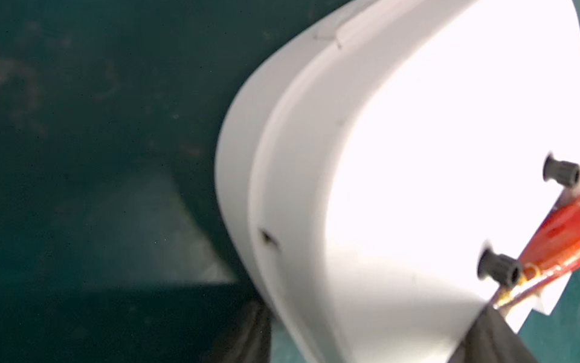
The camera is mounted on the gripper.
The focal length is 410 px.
Where along the depth axis is point (78, 228), counting from the camera?
=> About 7.9cm
If I'm looking through this camera, how far away is point (423, 81)?
=> About 6.5cm
What's the straight distance from point (270, 69) over to point (370, 9)?
=> About 2.4cm
What's the camera's distance to point (270, 69)?
=> About 8.2cm
